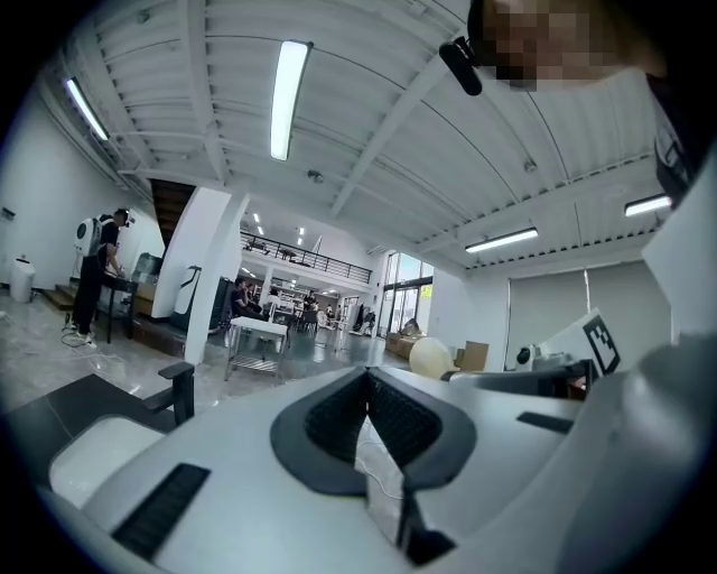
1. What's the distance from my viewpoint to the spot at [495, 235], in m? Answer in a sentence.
In camera coordinates, the spot at [495, 235] has a depth of 2.445 meters.
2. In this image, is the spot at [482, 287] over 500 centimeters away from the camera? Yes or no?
No
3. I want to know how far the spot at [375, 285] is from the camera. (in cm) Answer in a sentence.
The camera is separated from the spot at [375, 285] by 549.9 centimeters.
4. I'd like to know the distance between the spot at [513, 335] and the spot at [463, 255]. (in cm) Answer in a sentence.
The estimated distance from the spot at [463, 255] to the spot at [513, 335] is 219.8 centimeters.
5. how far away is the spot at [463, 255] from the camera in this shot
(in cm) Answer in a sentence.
Along the camera's viewing axis, the spot at [463, 255] is 346.2 centimeters out.
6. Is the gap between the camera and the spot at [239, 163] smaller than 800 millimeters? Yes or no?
No
